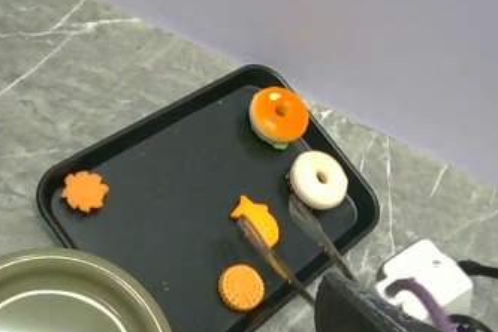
Would the gripper have to move left to line up with the orange flower cookie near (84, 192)?
Yes
Does the gripper overshoot the orange flower cookie with its fingertips when it advances 25 inches in its pointing direction?
Yes
